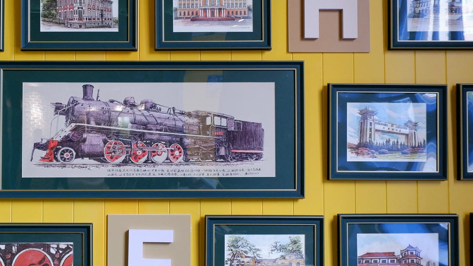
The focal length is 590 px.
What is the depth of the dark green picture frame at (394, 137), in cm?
178.6
